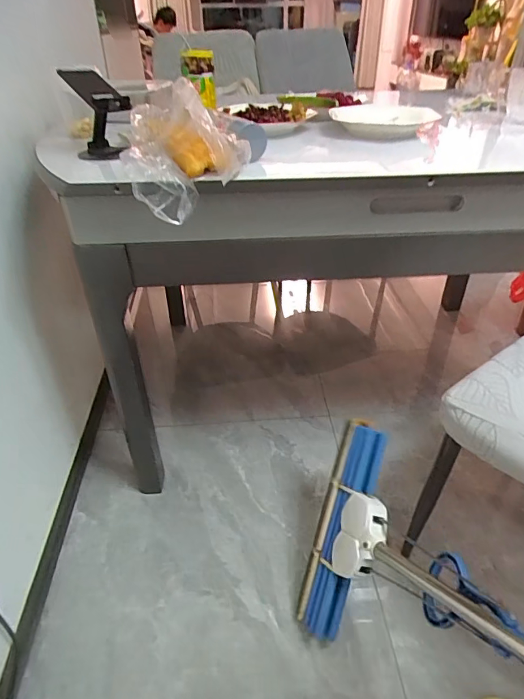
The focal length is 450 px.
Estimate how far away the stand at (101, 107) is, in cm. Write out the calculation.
Endpoints: (88, 69), (112, 160)
True size ≈ 15.0 cm
Size in pixels = √((112 - 88)² + (160 - 69)²) = 94 px
Depth = focal length · true size / size in pixels = 450 · 15.0 / 94 = 71.8 cm
